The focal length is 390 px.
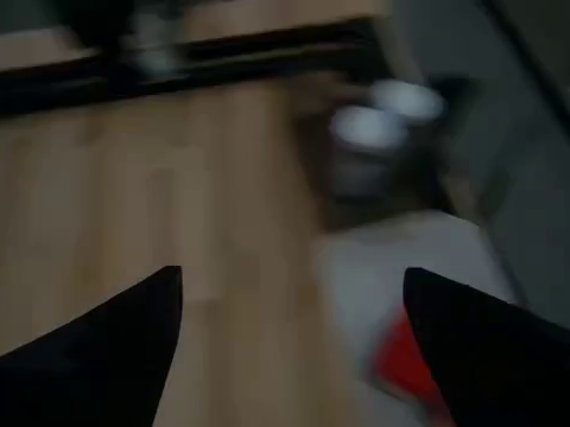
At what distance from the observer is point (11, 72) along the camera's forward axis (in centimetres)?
56.6

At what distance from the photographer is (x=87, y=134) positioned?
52.4 cm

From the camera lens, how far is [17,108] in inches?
21.12

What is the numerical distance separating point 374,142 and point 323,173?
0.413ft

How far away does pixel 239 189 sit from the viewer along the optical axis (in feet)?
1.561

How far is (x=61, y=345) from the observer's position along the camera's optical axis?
6.1 centimetres

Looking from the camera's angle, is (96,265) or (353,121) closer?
(353,121)

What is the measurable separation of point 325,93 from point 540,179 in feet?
3.995

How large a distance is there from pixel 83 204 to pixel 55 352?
46.6cm

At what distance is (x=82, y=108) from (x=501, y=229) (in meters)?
1.299

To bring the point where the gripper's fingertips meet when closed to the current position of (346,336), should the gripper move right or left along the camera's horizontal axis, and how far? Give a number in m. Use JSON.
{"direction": "right", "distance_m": 0.056}

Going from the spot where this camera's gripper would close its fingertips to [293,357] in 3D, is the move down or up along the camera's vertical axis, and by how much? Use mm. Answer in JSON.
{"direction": "down", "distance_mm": 123}

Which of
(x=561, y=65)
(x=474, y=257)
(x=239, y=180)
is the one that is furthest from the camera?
(x=561, y=65)

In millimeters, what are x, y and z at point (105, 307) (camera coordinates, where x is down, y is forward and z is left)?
(19, 77, 37)

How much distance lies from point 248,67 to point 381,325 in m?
0.395

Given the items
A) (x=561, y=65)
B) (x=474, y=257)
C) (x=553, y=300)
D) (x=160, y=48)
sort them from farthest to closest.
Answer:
(x=561, y=65) → (x=553, y=300) → (x=160, y=48) → (x=474, y=257)

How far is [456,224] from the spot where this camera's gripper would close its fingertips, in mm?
295

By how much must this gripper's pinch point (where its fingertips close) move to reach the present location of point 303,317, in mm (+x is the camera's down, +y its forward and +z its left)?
(88, 289, -14)

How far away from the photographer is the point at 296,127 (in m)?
0.520

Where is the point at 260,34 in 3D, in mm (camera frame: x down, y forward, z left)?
(-269, 582, 37)

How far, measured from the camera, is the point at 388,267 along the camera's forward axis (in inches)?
15.94

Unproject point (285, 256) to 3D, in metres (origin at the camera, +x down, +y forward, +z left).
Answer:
(0.048, 0.432, 0.000)

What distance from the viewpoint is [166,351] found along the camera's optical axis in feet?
0.298

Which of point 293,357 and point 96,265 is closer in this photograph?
point 293,357

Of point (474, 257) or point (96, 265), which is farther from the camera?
point (96, 265)

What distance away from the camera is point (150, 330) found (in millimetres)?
80

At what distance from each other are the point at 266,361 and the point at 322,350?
2.20 inches
